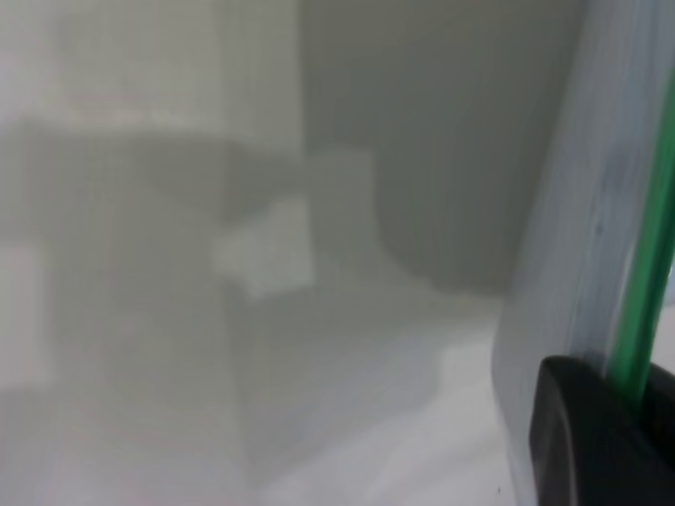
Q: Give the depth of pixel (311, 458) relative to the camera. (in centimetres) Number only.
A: 23.2
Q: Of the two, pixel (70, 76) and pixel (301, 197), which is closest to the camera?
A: pixel (70, 76)
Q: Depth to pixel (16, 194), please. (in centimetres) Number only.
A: 18.6
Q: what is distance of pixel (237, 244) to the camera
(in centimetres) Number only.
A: 21.1
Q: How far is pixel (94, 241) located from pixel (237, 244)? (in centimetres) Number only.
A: 4.3
